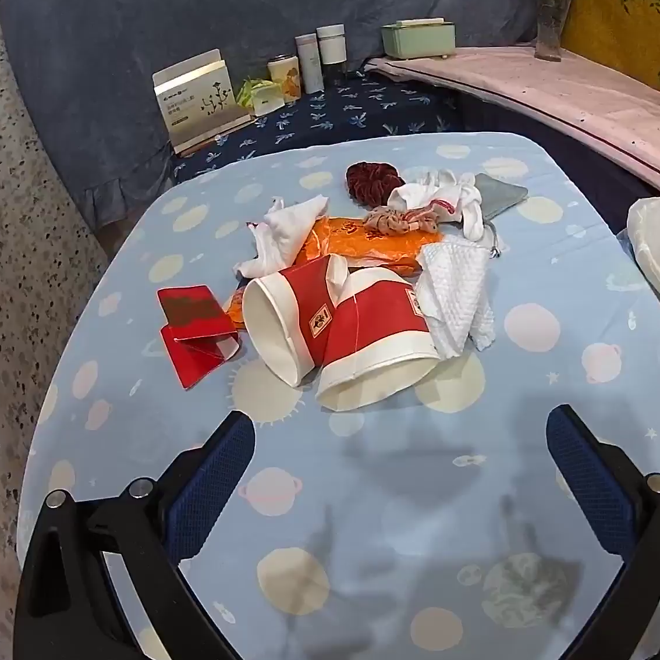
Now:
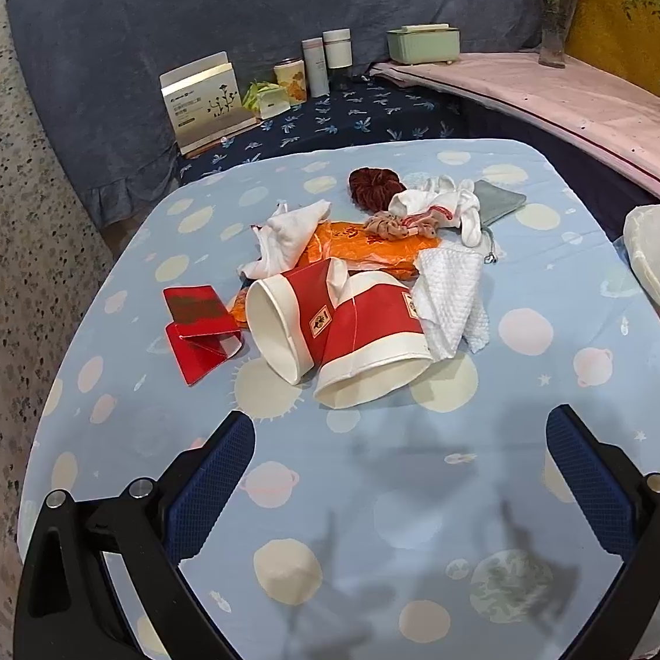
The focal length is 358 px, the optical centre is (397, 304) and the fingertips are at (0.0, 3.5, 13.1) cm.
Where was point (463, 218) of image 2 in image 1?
[465, 212]
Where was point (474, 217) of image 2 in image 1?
[476, 211]
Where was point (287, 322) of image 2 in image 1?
[286, 322]
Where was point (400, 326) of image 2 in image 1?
[404, 324]
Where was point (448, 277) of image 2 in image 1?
[453, 273]
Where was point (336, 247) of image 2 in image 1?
[335, 243]
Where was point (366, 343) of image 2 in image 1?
[370, 343]
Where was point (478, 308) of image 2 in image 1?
[484, 305]
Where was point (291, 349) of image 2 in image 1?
[290, 350]
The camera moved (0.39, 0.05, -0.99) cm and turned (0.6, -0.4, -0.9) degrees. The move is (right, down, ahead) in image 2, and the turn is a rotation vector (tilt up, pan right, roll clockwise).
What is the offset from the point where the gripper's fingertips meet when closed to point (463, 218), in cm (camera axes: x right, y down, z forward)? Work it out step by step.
Match in image 1: (465, 212)
Lens distortion: small
With the camera's turn undone = (465, 212) rotated by (-0.6, 0.4, 0.9) degrees = (469, 217)
Disparity in x = 469 - 463 = 6 px, too small to triangulate
Estimated depth: about 35.7 cm
Right of the camera: about 6.8 cm
Down from the camera: about -8.9 cm
Offset = (right, down, depth) - fingertips = (6.8, -8.9, 35.7) - (0.0, 3.5, 13.1) = (6.8, -12.4, 22.6) cm
Between the fingers? no
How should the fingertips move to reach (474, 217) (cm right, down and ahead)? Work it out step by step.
Match in image 1: (476, 211)
Lens distortion: small
With the camera's turn undone = (476, 211) rotated by (-0.6, 0.4, 0.9) degrees = (480, 216)
Disparity in x = 480 - 474 = 6 px, too small to triangulate
Estimated depth: about 35.2 cm
Right of the camera: about 7.9 cm
Down from the camera: about -8.9 cm
Offset = (right, down, depth) - fingertips = (7.9, -8.9, 35.2) - (0.0, 3.5, 13.1) = (7.9, -12.4, 22.1) cm
Between the fingers? no
